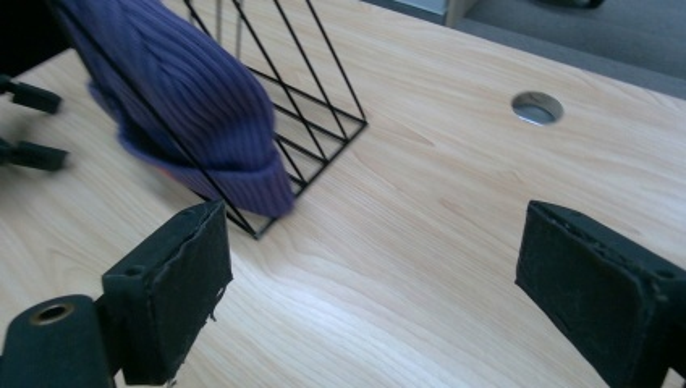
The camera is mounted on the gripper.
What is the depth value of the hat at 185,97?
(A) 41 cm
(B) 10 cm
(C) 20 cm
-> (C)
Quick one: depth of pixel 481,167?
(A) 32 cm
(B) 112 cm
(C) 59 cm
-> (A)
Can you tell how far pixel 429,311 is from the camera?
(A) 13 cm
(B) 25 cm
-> (B)
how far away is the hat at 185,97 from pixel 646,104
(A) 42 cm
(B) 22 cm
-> (A)
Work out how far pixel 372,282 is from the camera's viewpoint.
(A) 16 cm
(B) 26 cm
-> (B)
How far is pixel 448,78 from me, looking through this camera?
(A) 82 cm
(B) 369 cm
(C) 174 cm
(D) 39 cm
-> (D)
